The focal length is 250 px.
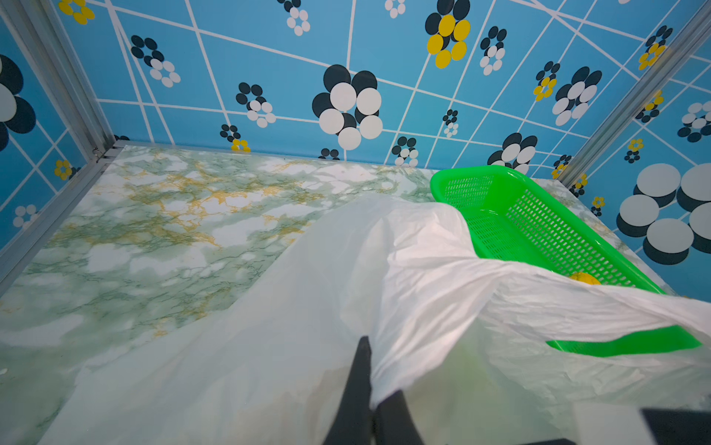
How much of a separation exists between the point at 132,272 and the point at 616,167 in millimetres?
1071

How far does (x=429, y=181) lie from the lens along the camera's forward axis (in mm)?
611

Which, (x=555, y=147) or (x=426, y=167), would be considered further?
(x=555, y=147)

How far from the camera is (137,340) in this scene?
26.6cm

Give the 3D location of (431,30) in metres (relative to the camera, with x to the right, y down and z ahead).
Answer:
(0.116, -0.313, 0.475)

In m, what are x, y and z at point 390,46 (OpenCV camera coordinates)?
(0.037, -0.287, 0.478)

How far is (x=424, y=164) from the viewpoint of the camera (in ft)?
2.214

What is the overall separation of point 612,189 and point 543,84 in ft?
1.212

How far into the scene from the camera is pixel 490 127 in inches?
25.34

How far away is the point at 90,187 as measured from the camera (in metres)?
0.381

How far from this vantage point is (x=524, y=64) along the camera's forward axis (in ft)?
1.816

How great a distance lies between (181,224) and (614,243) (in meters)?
0.916

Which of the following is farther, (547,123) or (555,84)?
(547,123)

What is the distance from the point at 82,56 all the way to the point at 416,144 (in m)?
0.626

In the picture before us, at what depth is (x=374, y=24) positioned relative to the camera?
450mm

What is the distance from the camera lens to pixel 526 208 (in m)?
0.525

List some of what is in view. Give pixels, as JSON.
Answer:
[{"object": "plastic bag", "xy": [384, 270]}]

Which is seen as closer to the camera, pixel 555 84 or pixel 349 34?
pixel 349 34
